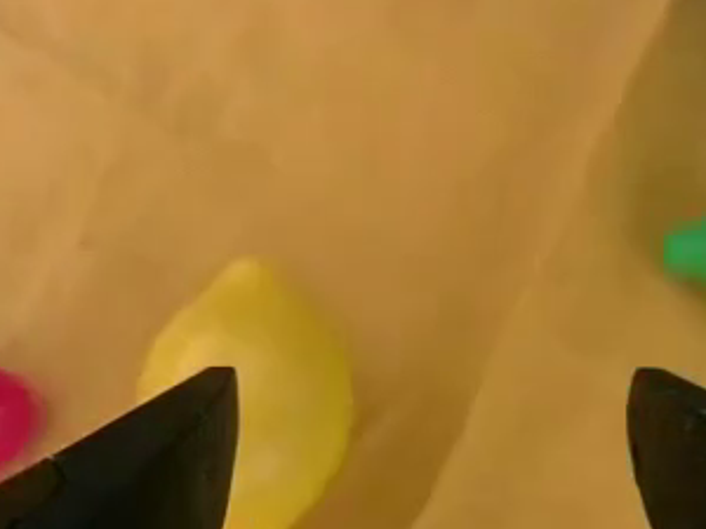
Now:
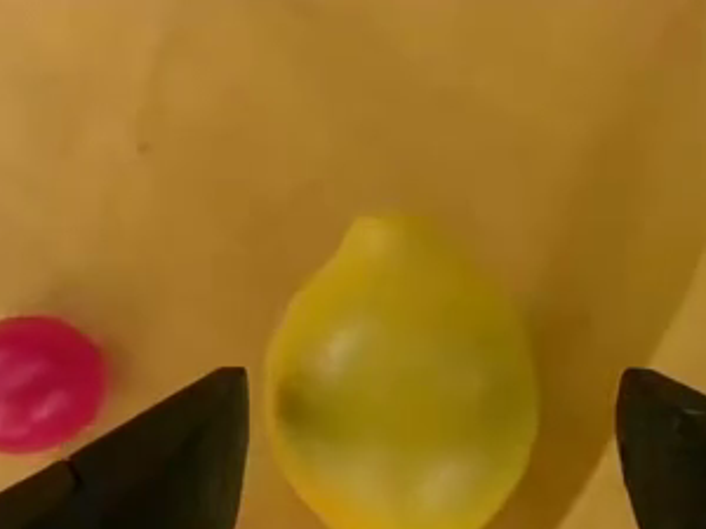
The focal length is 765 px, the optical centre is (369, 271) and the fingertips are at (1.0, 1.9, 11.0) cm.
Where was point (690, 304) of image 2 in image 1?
[498, 352]
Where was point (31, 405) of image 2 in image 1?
out of view
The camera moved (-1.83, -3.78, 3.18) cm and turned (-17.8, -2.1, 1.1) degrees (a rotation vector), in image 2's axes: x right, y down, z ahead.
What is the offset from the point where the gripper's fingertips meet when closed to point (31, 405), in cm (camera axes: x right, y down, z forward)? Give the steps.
In image 1: out of view, so can't triangulate
Estimated depth ≈ 13.2 cm
Right of the camera = (x - centre x) * depth / focal length = (31 - 369) * 13.2 / 765 = -5.8 cm
Down from the camera = (y - centre y) * depth / focal length = (405 - 271) * 13.2 / 765 = 2.3 cm
From the fingertips = (right, down, depth) - fingertips = (-5.8, 2.3, 13.2) - (1.0, 1.9, 11.0) = (-6.8, 0.4, 2.2) cm
Would the fingertips close on that exact spot? no
